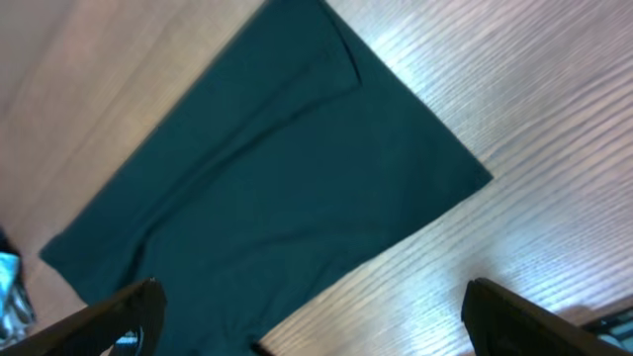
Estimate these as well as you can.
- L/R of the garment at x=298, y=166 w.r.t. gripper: Left
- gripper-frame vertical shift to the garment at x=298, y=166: Down: 3.4 in
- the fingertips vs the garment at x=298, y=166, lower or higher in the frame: Lower
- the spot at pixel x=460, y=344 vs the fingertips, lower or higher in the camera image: Lower
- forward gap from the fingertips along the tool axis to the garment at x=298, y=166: 11.9 in
